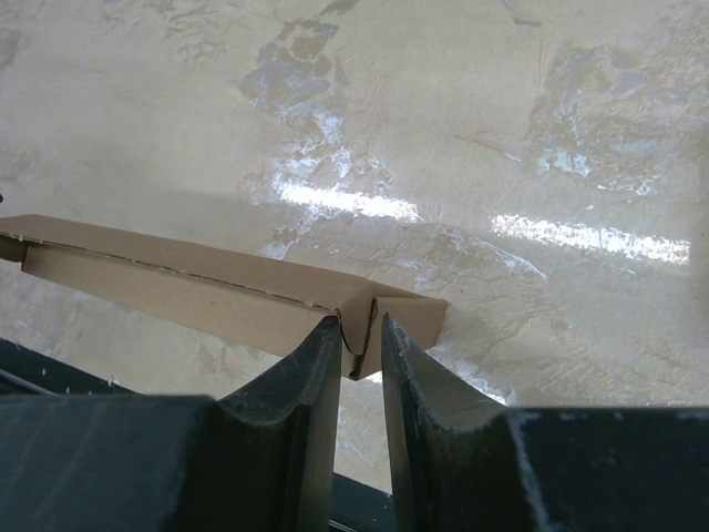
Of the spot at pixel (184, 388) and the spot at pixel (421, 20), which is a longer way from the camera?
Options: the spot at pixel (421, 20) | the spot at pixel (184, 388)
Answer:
the spot at pixel (184, 388)
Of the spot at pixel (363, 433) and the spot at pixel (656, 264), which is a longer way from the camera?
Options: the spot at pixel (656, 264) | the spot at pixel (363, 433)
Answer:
the spot at pixel (363, 433)
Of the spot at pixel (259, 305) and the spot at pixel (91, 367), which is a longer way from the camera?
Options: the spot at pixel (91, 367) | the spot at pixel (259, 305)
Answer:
the spot at pixel (91, 367)
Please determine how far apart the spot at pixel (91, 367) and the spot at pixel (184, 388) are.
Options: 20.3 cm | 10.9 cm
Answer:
10.9 cm
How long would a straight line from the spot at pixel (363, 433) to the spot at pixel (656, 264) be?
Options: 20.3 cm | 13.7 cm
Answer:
20.3 cm
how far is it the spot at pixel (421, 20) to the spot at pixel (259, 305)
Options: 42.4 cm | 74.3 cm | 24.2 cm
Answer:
24.2 cm
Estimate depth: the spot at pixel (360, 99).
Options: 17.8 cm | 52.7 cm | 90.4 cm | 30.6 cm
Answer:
30.6 cm
